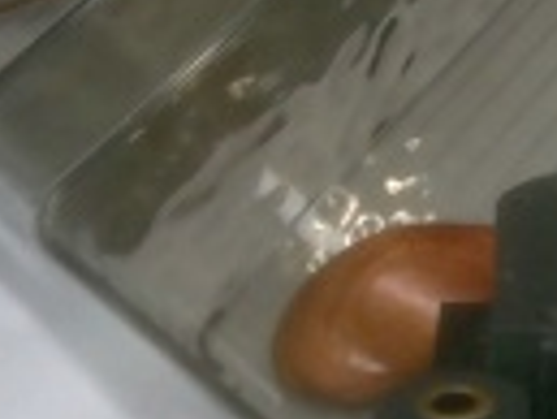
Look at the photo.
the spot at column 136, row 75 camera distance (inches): 9.5
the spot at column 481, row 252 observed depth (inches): 9.1
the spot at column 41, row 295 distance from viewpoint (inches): 11.1
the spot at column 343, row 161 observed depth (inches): 10.4
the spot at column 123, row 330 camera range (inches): 10.6
